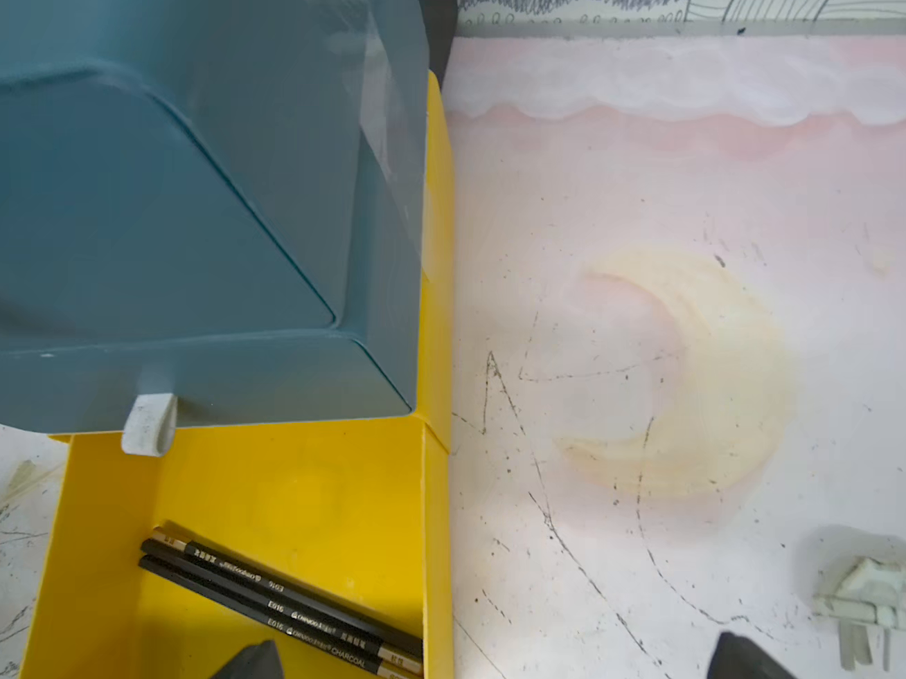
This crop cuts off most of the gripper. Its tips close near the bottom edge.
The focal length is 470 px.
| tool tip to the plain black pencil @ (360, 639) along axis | 10 centimeters |
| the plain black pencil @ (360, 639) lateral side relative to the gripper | Left |
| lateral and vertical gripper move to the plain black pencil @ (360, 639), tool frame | 7 centimeters to the left, 12 centimeters down |
